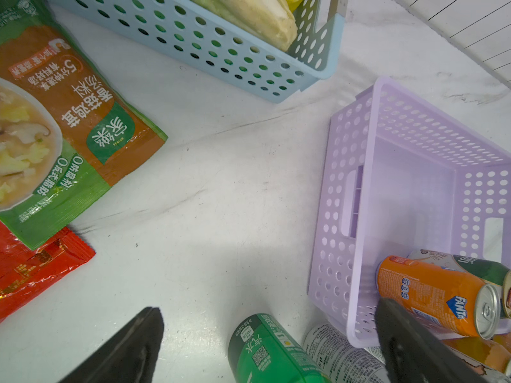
> How far must the end effector move forward until its tips are level with the barcode located at <430, 317> in inches? A rough figure will do.
4 inches
> Ignoring left-right and up-down, how far ahead of the fingers along the approach axis is the soup packet located at <42, 137> in inches? A rough figure will do.
4 inches
> How far apart are the fingertips and the green can located at <268, 358> in inches? A rough figure will do.
5 inches
> left shift needed to align gripper with the soup packet located at <42, 137>?
yes
> The barcode located at <430, 317> is on the left or the right of the end effector?
right
> In its own camera frame, must the tool tip rise or drop to point straight at the barcode located at <430, 317>?
down
